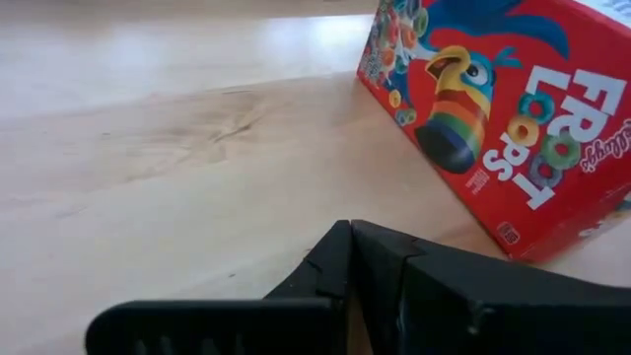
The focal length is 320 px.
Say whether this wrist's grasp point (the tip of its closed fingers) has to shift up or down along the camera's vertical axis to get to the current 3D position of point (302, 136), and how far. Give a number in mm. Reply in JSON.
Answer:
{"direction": "up", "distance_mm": 38}

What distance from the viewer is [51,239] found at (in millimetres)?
95

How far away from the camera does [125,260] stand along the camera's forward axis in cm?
9.6

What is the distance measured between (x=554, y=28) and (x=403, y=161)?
0.067 meters

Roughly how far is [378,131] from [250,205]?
6.9 centimetres

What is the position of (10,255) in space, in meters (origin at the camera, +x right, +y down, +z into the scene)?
(-0.087, 0.021, 0.090)

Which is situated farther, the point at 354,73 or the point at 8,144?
the point at 354,73

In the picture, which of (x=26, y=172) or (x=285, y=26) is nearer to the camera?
(x=26, y=172)

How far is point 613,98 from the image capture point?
0.267ft

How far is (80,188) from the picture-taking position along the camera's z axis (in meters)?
0.106

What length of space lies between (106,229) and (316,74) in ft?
0.403

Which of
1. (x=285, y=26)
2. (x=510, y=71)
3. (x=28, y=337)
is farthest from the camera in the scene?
(x=285, y=26)

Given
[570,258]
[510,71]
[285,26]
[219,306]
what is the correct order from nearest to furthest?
[219,306] < [510,71] < [570,258] < [285,26]

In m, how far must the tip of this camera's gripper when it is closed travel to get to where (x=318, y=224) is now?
0.011

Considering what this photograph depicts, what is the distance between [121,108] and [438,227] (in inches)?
5.34

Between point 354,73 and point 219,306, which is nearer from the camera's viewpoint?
point 219,306

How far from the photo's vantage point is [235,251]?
104 mm

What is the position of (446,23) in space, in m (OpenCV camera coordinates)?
(0.048, -0.059, 0.118)

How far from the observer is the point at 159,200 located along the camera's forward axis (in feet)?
0.363

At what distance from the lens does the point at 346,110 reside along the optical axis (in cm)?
15.4

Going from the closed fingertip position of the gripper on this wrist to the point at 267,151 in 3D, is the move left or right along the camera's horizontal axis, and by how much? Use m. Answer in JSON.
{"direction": "left", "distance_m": 0.031}

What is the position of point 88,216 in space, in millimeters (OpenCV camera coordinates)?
(-74, 11, 101)

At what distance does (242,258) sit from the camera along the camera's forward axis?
0.337 feet

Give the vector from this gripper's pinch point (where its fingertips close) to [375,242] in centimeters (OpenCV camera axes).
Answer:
(0.4, -0.4, -2.9)

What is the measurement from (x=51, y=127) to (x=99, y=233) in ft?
0.171

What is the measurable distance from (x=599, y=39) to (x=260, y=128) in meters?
0.115

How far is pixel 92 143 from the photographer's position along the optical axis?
0.118 metres
